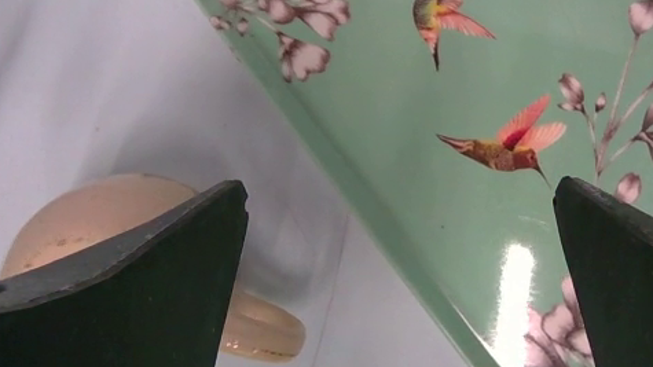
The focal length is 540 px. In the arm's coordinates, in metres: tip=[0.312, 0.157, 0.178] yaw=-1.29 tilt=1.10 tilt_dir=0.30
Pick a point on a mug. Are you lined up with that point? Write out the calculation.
Mug: at (95, 216)
Spot straight below the gripper: (409, 218)
Gap right in the picture ≈ -0.130 m
Gap up in the picture ≈ -0.004 m
Picture right, in the arm's axes = (cos(yaw), sin(yaw)) = (cos(-1.29), sin(-1.29)) = (0.277, -0.961)
Picture up, in the arm's axes = (-sin(yaw), cos(yaw)) = (0.961, 0.277)
Move = gap right × picture right + gap up × picture up = -0.130 × (0.277, -0.961) + (-0.004) × (0.961, 0.277) = (-0.040, 0.124) m
Target = tip + move = (0.312, 0.157) + (-0.040, 0.124) = (0.272, 0.281) m
Distance to move = √((-0.040)² + 0.124²) = 0.130 m
Lined up (within 0.02 m)? 0.130 ≥ 0.02, so no
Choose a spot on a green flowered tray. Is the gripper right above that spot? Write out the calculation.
Green flowered tray: at (535, 3)
Spot straight below the gripper: (409, 218)
Gap right in the picture ≈ 0.076 m
Gap up in the picture ≈ 0.126 m
Picture right, in the arm's axes = (cos(yaw), sin(yaw)) = (cos(-1.29), sin(-1.29)) = (0.277, -0.961)
Picture up, in the arm's axes = (-sin(yaw), cos(yaw)) = (0.961, 0.277)
Move = gap right × picture right + gap up × picture up = 0.076 × (0.277, -0.961) + 0.126 × (0.961, 0.277) = (0.142, -0.038) m
Target = tip + move = (0.312, 0.157) + (0.142, -0.038) = (0.454, 0.119) m
Distance to move = √(0.142² + (-0.038)²) = 0.147 m
Lined up (within 0.02 m)? 0.147 ≥ 0.02, so no
